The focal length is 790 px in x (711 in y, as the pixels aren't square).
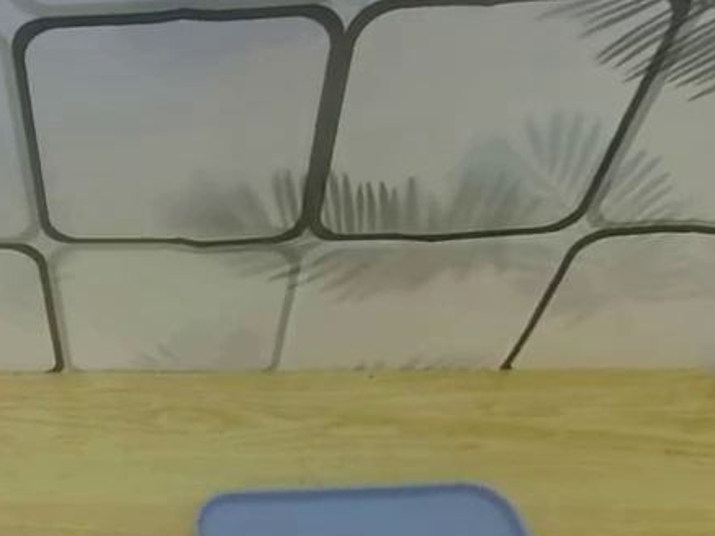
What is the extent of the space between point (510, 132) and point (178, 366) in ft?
1.118

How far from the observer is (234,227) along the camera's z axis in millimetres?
574

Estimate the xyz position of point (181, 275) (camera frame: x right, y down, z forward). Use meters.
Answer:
(-0.131, 0.006, 0.608)

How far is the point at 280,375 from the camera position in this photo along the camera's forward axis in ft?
2.404

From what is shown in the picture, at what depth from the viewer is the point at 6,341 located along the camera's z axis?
2.081ft

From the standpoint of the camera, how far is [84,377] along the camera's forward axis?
684mm

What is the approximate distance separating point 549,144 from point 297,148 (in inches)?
6.48

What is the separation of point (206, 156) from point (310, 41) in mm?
102

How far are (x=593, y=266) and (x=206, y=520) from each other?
36.7 centimetres

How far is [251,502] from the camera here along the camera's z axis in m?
0.607

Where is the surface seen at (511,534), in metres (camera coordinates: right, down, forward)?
(0.105, 0.212, 0.623)

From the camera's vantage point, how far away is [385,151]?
56.1 centimetres

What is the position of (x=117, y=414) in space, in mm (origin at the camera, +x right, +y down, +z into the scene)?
(-198, 142, 656)

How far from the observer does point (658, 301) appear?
73.7 cm

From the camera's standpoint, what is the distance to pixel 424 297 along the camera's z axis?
0.682m

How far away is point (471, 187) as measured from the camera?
0.605m
